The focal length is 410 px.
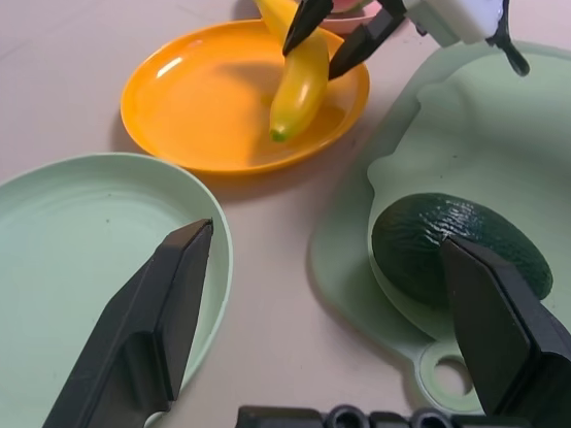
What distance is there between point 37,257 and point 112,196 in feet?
0.20

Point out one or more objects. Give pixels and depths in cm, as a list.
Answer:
- banana (299,86): 29.6 cm
- yellow plate (160,116): 34.3 cm

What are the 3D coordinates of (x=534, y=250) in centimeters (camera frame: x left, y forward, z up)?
(-12.2, 19.5, -1.8)

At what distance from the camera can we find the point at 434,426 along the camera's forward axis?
6.0 cm

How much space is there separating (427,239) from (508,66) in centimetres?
25.7

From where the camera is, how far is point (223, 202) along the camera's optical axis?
28.7 cm

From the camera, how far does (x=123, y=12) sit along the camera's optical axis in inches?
18.72

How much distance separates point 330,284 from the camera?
0.24m

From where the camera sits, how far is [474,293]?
102 millimetres

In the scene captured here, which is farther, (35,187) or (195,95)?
(195,95)

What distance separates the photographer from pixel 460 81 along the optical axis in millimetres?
347

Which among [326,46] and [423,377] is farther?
[326,46]

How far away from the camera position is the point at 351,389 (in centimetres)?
20.1

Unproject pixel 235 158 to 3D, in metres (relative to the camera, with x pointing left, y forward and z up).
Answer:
(0.037, 0.307, 0.042)

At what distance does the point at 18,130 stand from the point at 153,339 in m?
0.36

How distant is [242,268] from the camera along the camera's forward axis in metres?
0.25

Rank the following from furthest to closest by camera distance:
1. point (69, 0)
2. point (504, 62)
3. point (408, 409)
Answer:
point (69, 0), point (504, 62), point (408, 409)

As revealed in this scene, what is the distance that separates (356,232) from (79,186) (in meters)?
0.19
